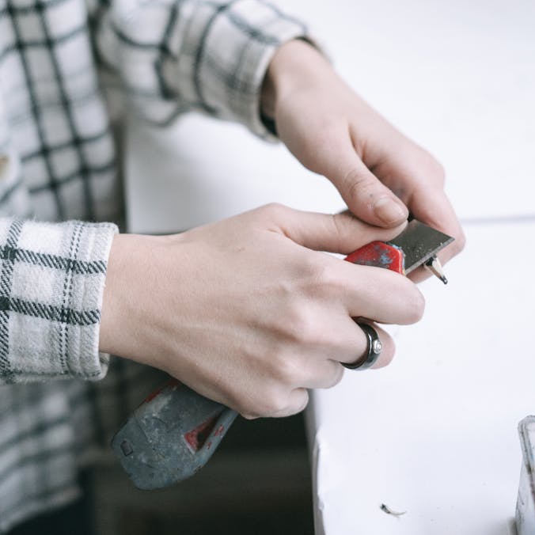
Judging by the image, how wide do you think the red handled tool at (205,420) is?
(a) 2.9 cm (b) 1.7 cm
a
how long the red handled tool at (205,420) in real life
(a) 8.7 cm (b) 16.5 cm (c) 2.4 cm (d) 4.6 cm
b
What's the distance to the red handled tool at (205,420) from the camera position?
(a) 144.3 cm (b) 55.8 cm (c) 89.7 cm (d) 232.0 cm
b
